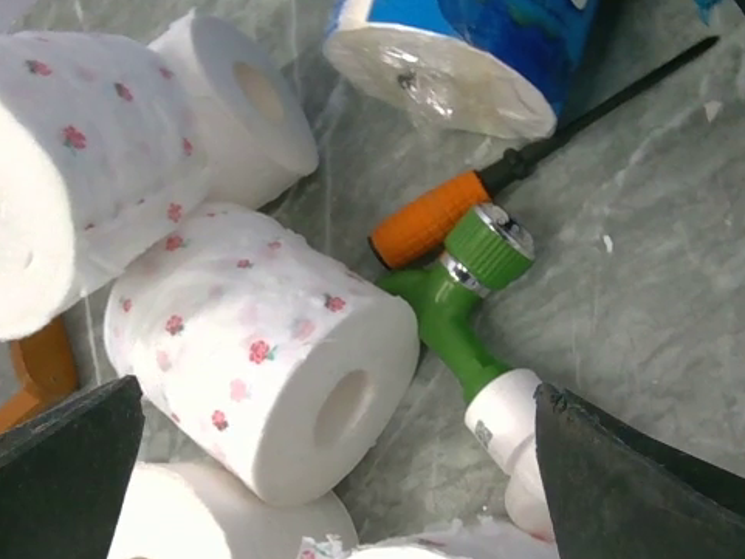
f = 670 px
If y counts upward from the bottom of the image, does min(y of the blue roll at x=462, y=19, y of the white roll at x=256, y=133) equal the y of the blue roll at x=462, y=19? No.
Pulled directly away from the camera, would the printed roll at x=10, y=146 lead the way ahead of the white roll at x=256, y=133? No.
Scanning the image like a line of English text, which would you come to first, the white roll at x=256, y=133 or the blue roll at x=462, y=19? The white roll.
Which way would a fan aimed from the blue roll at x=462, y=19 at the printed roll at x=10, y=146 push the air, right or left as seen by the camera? Left.
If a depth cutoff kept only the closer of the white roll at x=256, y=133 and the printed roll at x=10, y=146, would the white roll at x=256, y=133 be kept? No.
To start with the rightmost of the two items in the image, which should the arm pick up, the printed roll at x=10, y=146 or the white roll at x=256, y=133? The white roll.
